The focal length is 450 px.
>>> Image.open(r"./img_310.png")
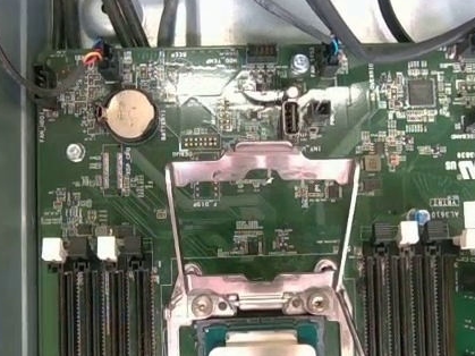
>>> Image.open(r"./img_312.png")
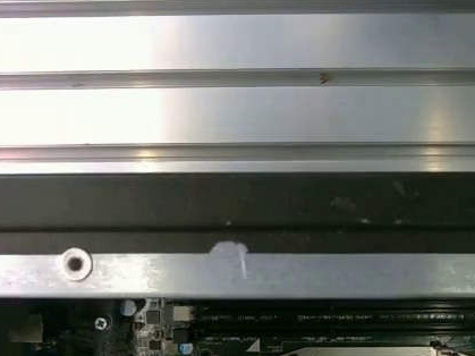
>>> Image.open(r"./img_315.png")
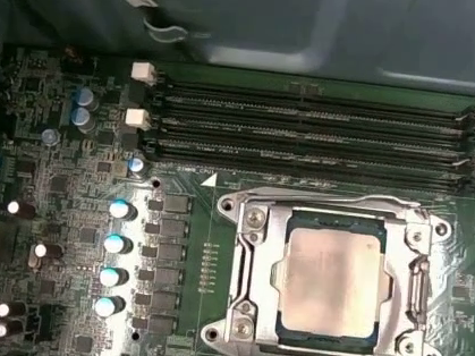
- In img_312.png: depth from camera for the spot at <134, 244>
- 0.067 metres
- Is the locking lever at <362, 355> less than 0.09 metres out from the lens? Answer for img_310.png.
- nope
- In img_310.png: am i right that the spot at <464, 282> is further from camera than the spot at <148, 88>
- nope
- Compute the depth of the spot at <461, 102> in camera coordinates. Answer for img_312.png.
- 0.245 metres
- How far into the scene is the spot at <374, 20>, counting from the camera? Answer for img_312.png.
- 0.252 metres
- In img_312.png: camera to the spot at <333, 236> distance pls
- 0.065 metres
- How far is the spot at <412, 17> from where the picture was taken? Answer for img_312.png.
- 0.251 metres
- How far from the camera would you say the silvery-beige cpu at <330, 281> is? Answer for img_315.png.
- 0.182 metres
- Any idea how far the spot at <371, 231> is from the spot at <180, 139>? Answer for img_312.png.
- 0.192 metres
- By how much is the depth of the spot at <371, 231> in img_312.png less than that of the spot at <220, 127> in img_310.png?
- 0.127 metres
